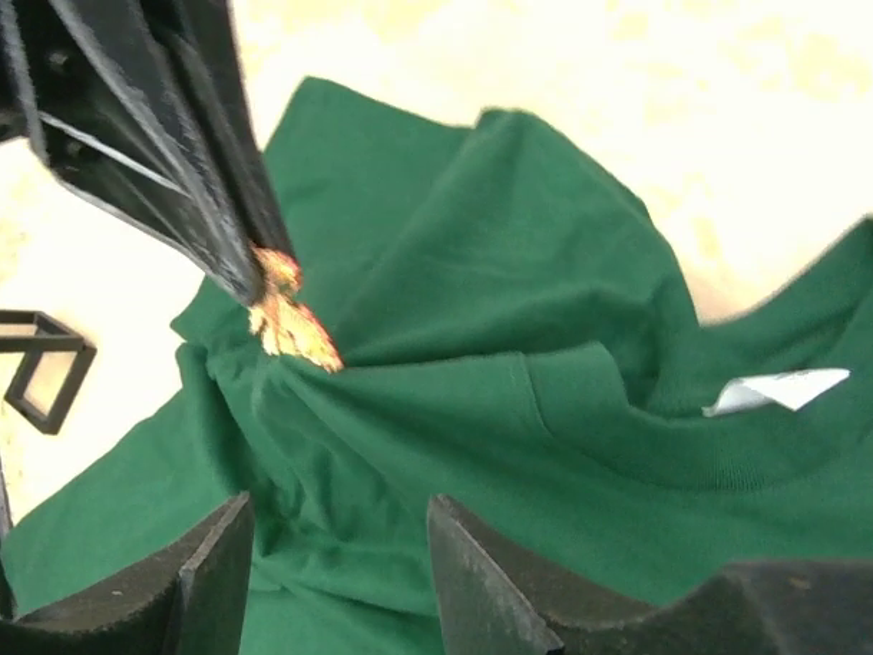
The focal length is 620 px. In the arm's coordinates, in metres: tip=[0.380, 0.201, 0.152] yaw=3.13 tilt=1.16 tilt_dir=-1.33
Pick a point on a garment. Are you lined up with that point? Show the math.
Garment: at (420, 250)
Going straight down, the gripper lands at: (509, 538)
Gap right in the image: about -0.029 m
Gap up in the image: about 0.141 m
Image right, in the arm's axes = (cos(yaw), sin(yaw)) = (cos(3.13), sin(3.13)) = (-1.000, 0.012)
Image up, in the arm's axes = (-sin(yaw), cos(yaw)) = (-0.012, -1.000)
Move = gap right * image right + gap up * image up = -0.029 * (-1.000, 0.012) + 0.141 * (-0.012, -1.000) = (0.027, -0.141) m
Target = tip + move = (0.380, 0.201) + (0.027, -0.141) = (0.407, 0.060) m
Distance to move = sqrt(0.027^2 + (-0.141)^2) = 0.144 m
Lined up (within 0.02 m)? 0.144 >= 0.02, so no
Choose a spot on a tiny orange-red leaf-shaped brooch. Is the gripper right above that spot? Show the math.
Tiny orange-red leaf-shaped brooch: at (294, 336)
Going straight down, the gripper lands at: (509, 538)
Gap right in the image: about -0.019 m
Gap up in the image: about 0.049 m
Image right, in the arm's axes = (cos(yaw), sin(yaw)) = (cos(3.13), sin(3.13)) = (-1.000, 0.012)
Image up, in the arm's axes = (-sin(yaw), cos(yaw)) = (-0.012, -1.000)
Move = gap right * image right + gap up * image up = -0.019 * (-1.000, 0.012) + 0.049 * (-0.012, -1.000) = (0.018, -0.049) m
Target = tip + move = (0.380, 0.201) + (0.018, -0.049) = (0.398, 0.152) m
Distance to move = sqrt(0.018^2 + (-0.049)^2) = 0.052 m
Lined up (within 0.02 m)? 0.052 >= 0.02, so no
